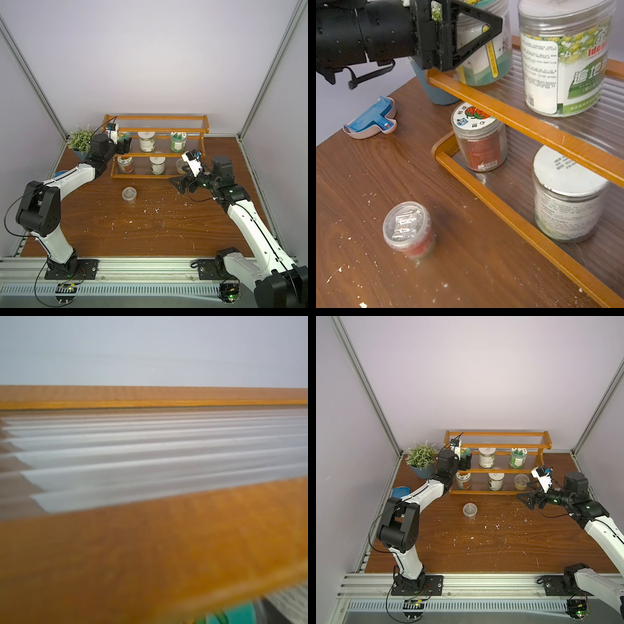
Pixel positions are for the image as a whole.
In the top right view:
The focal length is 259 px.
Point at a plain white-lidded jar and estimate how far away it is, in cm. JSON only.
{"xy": [567, 198], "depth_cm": 28.1}
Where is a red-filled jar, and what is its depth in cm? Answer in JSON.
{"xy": [481, 136], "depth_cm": 40.2}
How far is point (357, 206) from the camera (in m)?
0.525
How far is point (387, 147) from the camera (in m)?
0.620
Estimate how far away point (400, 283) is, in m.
0.397
